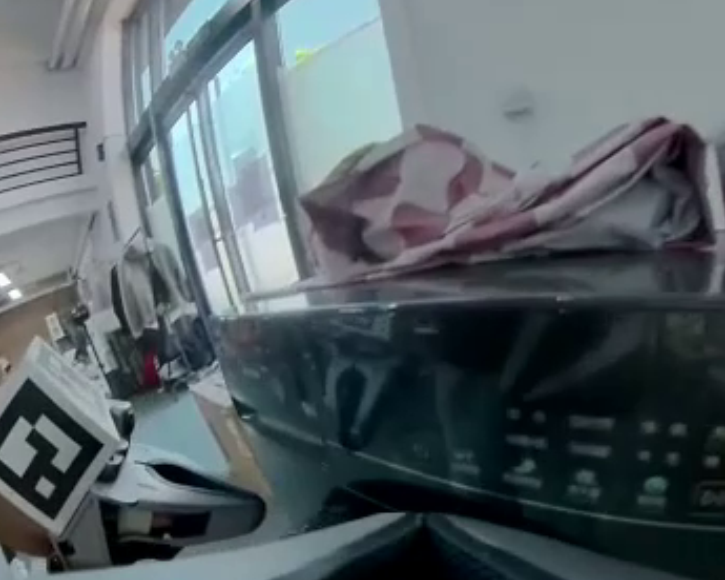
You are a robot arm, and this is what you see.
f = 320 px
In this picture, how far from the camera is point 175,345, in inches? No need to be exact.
111 inches
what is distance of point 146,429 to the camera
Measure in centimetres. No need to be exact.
220 centimetres
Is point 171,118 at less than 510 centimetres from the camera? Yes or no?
Yes
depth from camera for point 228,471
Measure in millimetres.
1424 millimetres
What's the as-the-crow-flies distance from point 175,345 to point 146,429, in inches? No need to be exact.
32 inches
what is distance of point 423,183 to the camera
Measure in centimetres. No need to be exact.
31 centimetres
